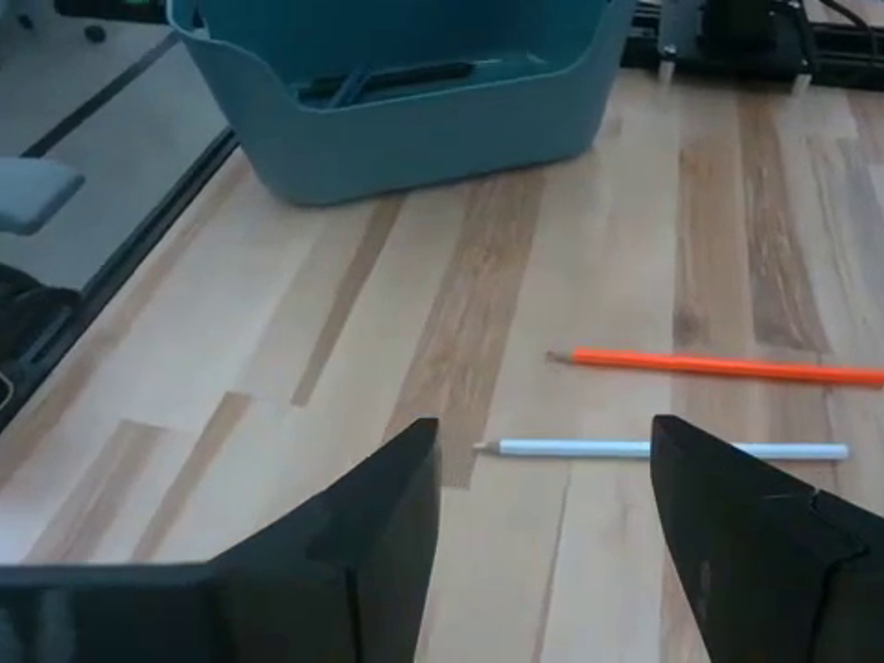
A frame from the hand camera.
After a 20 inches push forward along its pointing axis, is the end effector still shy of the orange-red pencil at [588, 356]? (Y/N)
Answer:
N
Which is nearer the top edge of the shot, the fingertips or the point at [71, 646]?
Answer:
The fingertips
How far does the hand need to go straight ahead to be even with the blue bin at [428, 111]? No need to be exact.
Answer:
28 centimeters
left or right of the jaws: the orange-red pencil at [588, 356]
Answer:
Right
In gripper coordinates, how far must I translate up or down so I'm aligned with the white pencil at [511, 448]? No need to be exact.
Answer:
9 centimeters down
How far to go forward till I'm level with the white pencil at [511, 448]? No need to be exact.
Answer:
15 centimeters
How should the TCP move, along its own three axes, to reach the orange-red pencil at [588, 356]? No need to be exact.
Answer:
4 centimeters to the right, then 7 centimeters down, then 19 centimeters forward
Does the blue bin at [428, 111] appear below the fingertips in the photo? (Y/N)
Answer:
N
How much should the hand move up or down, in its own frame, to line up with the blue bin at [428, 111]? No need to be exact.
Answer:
6 centimeters up
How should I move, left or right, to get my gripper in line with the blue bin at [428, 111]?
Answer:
Left
